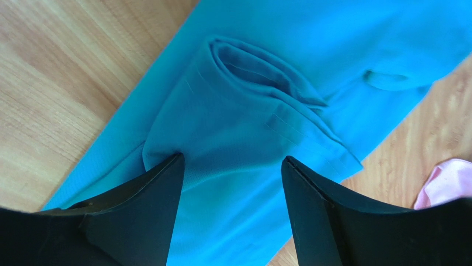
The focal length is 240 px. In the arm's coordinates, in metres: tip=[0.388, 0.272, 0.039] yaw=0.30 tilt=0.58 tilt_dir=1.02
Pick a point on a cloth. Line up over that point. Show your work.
Cloth: pixel (300, 87)
Going straight down, the gripper lands at: (224, 150)
Offset right in the picture ≈ 0.057 m
Offset up in the picture ≈ 0.035 m
Picture right, in the arm's axes = (cos(yaw), sin(yaw)) = (cos(0.30), sin(0.30)) = (0.955, 0.296)
Picture up, in the arm's axes = (-sin(yaw), cos(yaw)) = (-0.296, 0.955)
Move = offset right * picture right + offset up * picture up = 0.057 * (0.955, 0.296) + 0.035 * (-0.296, 0.955) = (0.044, 0.050) m
Target = tip + move = (0.388, 0.272) + (0.044, 0.050) = (0.432, 0.322) m
Distance to move = sqrt(0.044^2 + 0.050^2) = 0.067 m
Already lined up (within 0.02 m)? 0.067 >= 0.02, so no
